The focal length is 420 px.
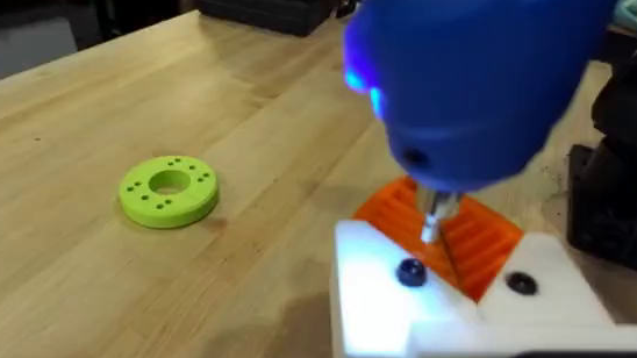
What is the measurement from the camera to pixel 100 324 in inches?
12.01

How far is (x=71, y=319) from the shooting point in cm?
30.6

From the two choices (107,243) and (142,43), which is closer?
(107,243)

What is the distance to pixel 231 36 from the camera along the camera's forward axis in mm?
751

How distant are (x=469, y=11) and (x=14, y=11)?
1.650m

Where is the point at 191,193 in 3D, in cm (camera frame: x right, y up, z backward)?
(-11.8, -1.3, -39.2)

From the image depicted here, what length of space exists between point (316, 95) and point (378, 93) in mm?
502

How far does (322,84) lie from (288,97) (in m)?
0.068

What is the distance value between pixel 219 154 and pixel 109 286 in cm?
19.1

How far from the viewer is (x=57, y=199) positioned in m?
0.398

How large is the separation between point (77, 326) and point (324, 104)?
0.402 metres

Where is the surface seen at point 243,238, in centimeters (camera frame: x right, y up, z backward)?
(-6.8, -5.4, -38.2)

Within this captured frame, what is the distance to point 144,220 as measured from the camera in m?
0.373

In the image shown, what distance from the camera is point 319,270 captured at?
0.364 m

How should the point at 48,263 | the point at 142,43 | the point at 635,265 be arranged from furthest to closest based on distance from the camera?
the point at 142,43 > the point at 635,265 > the point at 48,263

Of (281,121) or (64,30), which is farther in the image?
(64,30)

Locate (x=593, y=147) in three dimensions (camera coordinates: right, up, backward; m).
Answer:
(0.372, 0.043, -0.573)

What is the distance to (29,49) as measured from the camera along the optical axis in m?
1.379

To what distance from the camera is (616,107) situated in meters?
0.374

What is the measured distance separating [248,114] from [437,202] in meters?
0.445

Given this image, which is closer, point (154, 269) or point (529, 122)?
point (529, 122)

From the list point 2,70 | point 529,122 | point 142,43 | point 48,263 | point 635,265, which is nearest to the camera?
point 529,122

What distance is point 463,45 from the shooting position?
0.303ft
